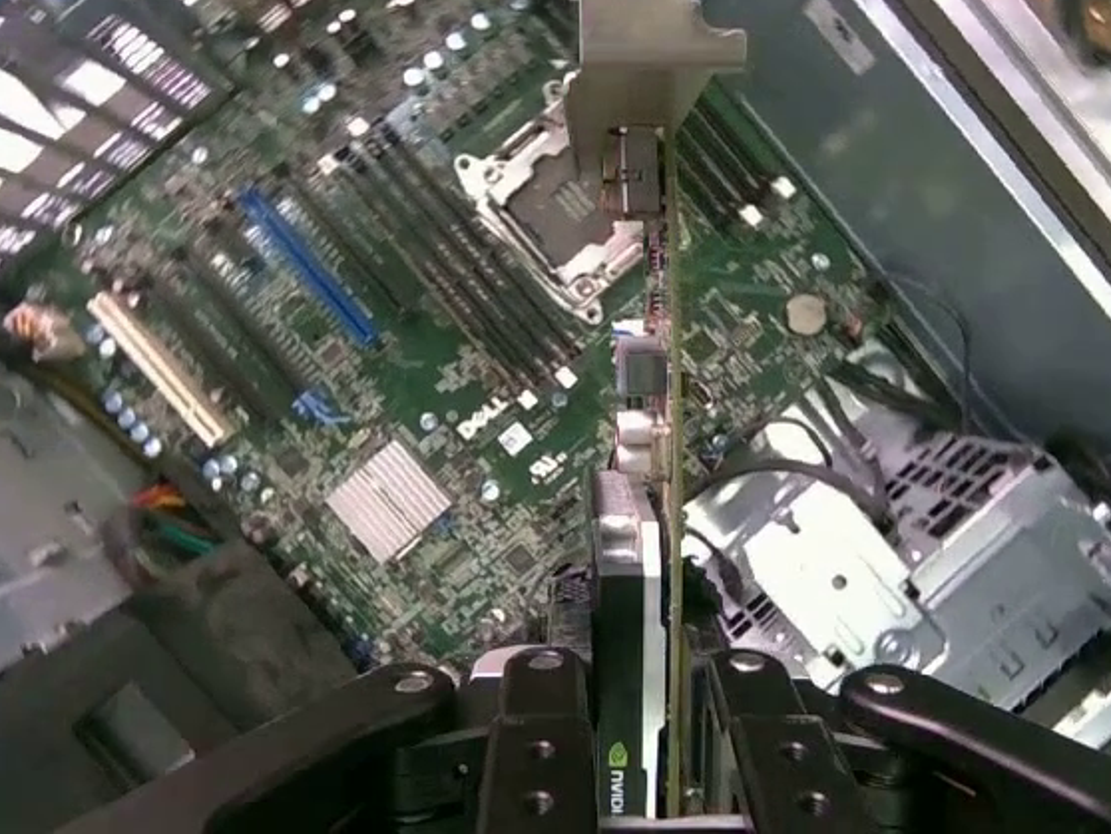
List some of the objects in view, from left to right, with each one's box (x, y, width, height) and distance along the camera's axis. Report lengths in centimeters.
- black memory slot: [145, 281, 142, 141]; 36.7 cm
- black memory slot: [175, 247, 138, 155]; 36.8 cm
- blue expansion slot: [237, 187, 143, 159]; 36.6 cm
- black memory slot: [285, 181, 123, 133]; 36.7 cm
- silver heatsink: [327, 442, 125, 121]; 36.6 cm
- black memory slot: [336, 157, 192, 223]; 37.1 cm
- black memory slot: [366, 151, 197, 227]; 37.0 cm
- black memory slot: [386, 141, 193, 217]; 36.9 cm
- black memory slot: [677, 125, 74, 90]; 37.7 cm

